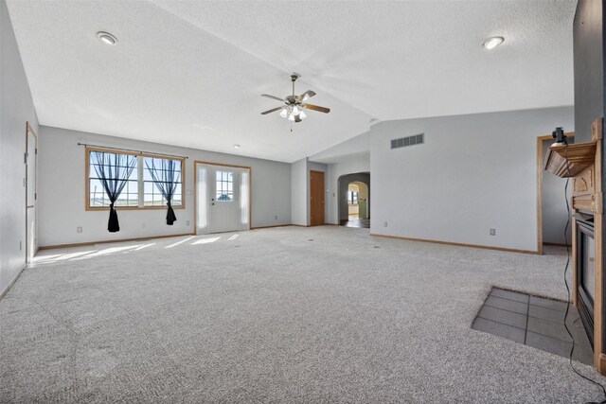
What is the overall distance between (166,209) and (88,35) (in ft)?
14.9

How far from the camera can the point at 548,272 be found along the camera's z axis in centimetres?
354

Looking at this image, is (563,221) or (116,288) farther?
(563,221)

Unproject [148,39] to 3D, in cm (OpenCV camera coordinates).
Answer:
(-193, -203, 319)

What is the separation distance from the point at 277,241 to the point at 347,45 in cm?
432

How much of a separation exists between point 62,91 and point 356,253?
5668mm

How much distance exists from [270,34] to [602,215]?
11.1 feet

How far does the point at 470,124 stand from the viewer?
17.8ft

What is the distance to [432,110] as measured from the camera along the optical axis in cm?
534

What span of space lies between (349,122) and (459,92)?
9.95 feet

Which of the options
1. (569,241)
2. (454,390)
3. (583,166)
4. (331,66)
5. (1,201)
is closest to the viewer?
(454,390)

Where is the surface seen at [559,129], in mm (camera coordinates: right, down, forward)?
(2282, -650, 2279)

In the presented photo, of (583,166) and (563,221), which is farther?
(563,221)

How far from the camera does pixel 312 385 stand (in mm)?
1369

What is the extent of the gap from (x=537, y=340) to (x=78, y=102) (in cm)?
680

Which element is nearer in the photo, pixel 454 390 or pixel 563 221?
pixel 454 390

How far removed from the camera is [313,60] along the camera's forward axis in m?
3.64

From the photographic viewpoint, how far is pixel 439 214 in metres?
5.86

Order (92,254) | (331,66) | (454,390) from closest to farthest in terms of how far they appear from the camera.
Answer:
(454,390) → (331,66) → (92,254)

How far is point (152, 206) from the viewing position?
6609 mm

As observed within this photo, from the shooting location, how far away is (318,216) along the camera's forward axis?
1011cm

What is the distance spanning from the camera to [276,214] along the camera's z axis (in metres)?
9.62

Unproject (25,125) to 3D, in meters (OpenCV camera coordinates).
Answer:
(-3.99, -1.10, 3.67)
